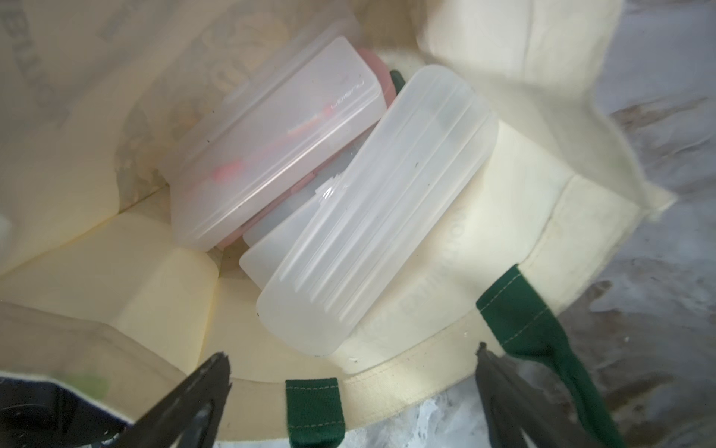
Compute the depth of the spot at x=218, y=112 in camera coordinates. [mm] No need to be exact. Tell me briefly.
About 208 mm from the camera.
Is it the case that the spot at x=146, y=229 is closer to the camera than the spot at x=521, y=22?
no
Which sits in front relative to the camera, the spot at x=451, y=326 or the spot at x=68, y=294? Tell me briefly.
The spot at x=68, y=294 is closest.
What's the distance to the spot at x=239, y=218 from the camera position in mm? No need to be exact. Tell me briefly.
I'd say 199 mm.
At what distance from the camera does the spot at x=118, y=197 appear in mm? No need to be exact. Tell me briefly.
It's about 200 mm away.
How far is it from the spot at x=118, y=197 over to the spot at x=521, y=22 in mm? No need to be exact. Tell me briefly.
Around 275 mm.
